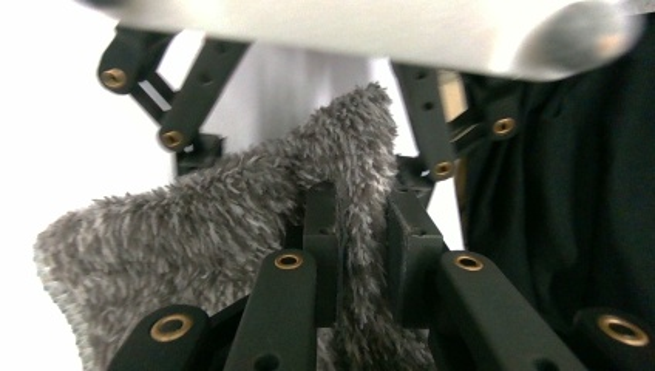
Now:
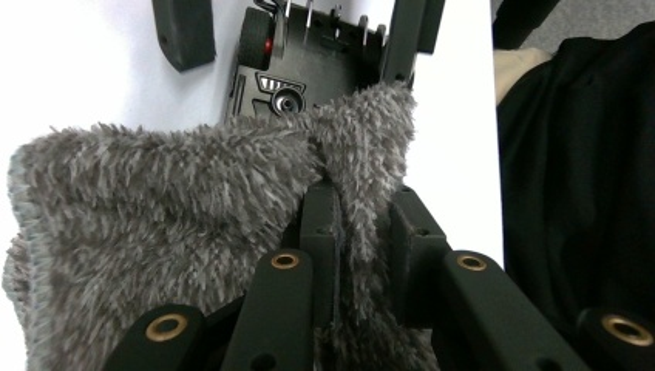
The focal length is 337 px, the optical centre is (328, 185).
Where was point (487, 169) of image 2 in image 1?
hidden
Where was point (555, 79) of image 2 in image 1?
[525, 106]
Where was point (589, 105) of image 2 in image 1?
[560, 137]
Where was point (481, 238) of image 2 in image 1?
hidden
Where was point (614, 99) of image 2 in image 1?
[583, 129]
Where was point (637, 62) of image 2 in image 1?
[603, 85]
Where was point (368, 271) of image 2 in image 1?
moved
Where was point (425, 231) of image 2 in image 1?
on the gripper
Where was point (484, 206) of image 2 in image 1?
hidden
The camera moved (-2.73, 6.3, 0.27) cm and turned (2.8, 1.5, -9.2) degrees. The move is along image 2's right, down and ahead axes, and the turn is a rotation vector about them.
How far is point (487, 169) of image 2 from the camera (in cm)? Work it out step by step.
Match in image 1: hidden, so can't triangulate
Depth by eye: about 16.3 cm
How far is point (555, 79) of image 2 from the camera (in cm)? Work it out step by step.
Match in image 1: (525, 106)
Lens distortion: small
Corrected for the turn = (525, 106) rotated by (-2.8, -1.5, 9.2) degrees = (520, 155)
Parallax in y = 155 - 79 = 76 px
Pixels from centre = 155 - 185 = -30 px
Depth = (focal length * move down - pixels from centre * move ahead) / parallax = (337 * 6.3 - (-30) * 0.27) / 76 = (2123.1 - (-8.1)) / 76 = 2131.2 / 76 = 28.0 cm
